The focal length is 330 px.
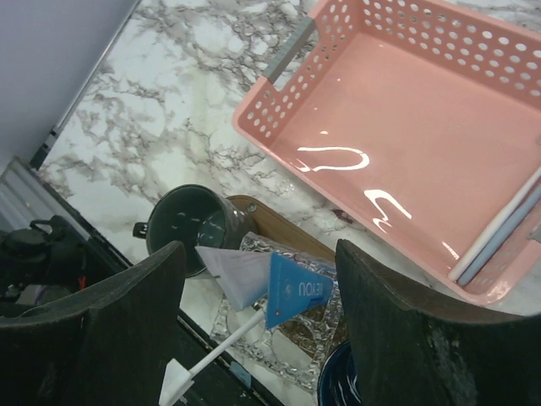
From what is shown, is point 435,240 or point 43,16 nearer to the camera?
point 435,240

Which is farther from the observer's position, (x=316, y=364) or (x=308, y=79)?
(x=308, y=79)

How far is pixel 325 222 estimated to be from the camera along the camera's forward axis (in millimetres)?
382

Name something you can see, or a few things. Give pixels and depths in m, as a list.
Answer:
- holder (321,338): 0.253 m

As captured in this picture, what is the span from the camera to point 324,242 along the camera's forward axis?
1.238ft

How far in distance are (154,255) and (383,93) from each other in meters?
0.350

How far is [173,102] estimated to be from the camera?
51.1 cm

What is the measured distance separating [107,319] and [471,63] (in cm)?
39.3

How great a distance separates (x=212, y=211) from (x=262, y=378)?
19.6cm

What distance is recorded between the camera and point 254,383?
1.232 feet

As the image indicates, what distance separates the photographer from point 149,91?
536 mm

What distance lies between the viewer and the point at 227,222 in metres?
0.299

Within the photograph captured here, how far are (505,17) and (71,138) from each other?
2.164 ft

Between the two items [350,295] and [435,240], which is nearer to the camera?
[350,295]

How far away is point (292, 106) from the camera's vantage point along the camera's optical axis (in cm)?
41.1

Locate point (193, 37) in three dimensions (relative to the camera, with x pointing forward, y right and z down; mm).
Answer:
(526, -127, -268)

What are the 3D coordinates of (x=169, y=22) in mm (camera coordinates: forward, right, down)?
(556, -176, -310)

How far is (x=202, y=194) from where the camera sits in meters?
0.333
